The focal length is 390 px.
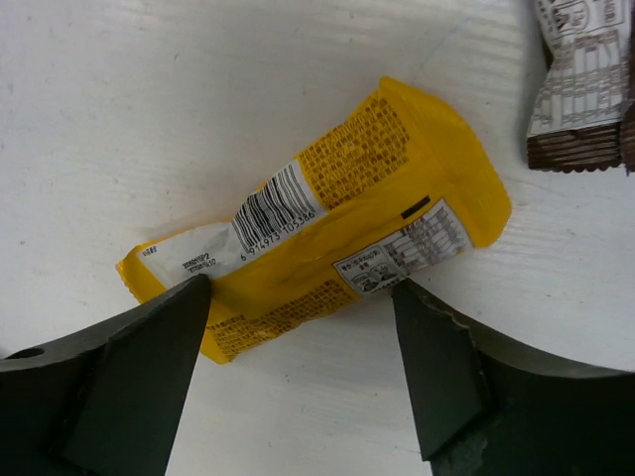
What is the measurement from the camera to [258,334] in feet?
0.51

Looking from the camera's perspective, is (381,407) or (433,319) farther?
(381,407)

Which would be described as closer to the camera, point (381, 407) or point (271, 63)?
point (271, 63)

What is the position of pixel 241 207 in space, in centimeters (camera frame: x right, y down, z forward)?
(-2.6, -1.2, 13.4)

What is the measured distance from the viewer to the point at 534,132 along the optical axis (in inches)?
4.45

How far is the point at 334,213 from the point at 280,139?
0.111ft

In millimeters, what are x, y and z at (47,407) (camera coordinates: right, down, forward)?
(-43, 26, 61)

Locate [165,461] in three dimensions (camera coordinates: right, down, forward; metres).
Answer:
(-0.043, 0.061, 0.108)

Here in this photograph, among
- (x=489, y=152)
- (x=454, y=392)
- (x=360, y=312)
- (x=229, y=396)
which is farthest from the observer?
(x=229, y=396)

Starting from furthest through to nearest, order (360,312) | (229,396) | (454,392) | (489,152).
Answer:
1. (229,396)
2. (360,312)
3. (489,152)
4. (454,392)

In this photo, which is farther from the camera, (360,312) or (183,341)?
(360,312)

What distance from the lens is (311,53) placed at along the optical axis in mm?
119

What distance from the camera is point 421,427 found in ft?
0.37

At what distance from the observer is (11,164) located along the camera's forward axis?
15.8cm

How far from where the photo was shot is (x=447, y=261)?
5.41 inches

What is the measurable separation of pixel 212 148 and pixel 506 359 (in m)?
0.11

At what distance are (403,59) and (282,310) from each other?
0.09 m

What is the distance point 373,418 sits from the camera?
17.4 centimetres

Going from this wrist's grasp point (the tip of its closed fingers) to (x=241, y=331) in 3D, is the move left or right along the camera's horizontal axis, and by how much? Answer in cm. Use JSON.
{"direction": "left", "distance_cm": 2.4}

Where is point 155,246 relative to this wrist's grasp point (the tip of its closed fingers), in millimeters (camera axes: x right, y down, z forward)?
(-57, -16, 1)

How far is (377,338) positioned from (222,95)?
107mm

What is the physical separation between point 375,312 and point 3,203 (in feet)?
0.55

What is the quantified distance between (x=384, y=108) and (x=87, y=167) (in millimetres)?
117

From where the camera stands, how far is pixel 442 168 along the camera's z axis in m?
0.11

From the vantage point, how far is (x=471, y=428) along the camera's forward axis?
0.08 metres

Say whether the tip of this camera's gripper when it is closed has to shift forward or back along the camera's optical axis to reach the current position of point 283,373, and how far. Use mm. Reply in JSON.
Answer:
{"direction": "forward", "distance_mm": 25}

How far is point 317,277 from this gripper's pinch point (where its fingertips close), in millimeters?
20
